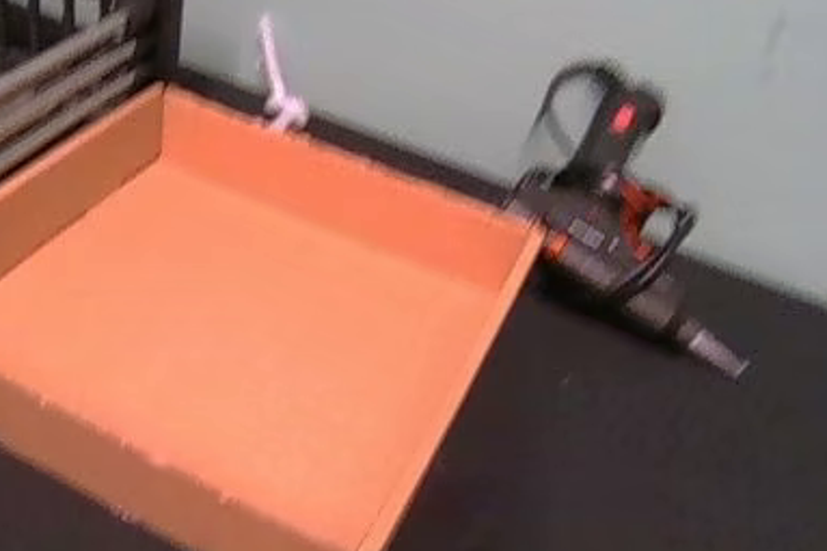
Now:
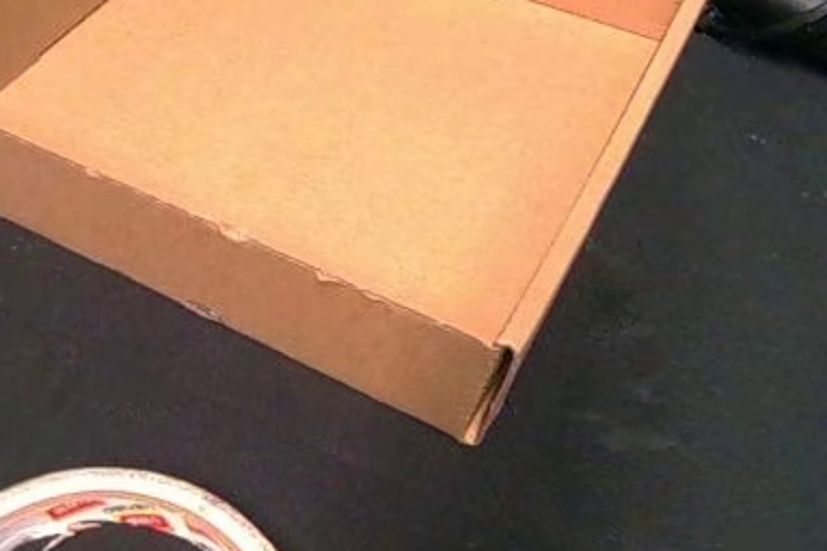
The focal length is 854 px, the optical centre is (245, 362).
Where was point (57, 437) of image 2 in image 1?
out of view
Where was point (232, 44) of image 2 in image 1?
[158, 281]
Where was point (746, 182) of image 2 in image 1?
[556, 417]
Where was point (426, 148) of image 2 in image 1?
[312, 378]
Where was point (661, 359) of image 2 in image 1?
out of view
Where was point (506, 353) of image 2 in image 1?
out of view
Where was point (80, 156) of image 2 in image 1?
[29, 373]
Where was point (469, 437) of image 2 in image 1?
out of view
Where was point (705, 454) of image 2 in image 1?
out of view
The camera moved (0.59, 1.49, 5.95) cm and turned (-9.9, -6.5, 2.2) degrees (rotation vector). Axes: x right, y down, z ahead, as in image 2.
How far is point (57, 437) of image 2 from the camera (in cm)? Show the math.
Match in image 1: out of view, so can't triangulate
Depth by eye ≈ 21.3 cm
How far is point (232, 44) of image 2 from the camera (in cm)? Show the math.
Match in image 1: (158, 281)
Lens distortion: small
Without the rotation = (158, 281) rotated by (9.9, 6.5, -2.2) degrees = (248, 130)
Shift in y = 130 - 44 = 86 px
Pixels from centre = 130 - 362 = -232 px
Depth = (focal length × move down - pixels from centre × move ahead) / shift = (854 × 1.49 - (-232) × 5.95) / 86 = (1272.46 - (-1380.4)) / 86 = 2652.86 / 86 = 30.8 cm
